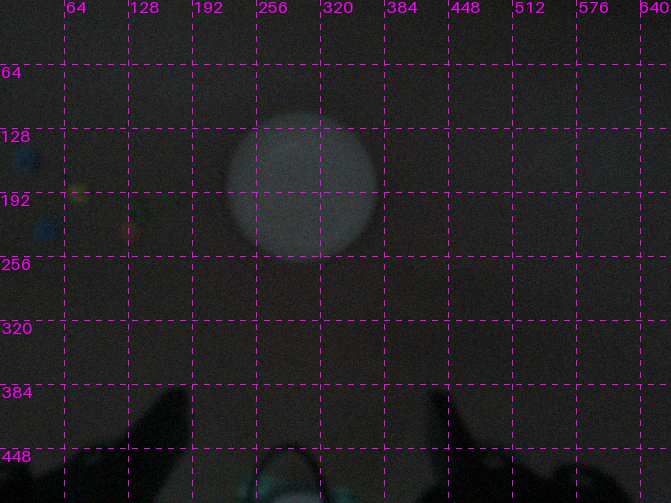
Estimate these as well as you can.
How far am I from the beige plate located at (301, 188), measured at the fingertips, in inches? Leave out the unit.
17.1
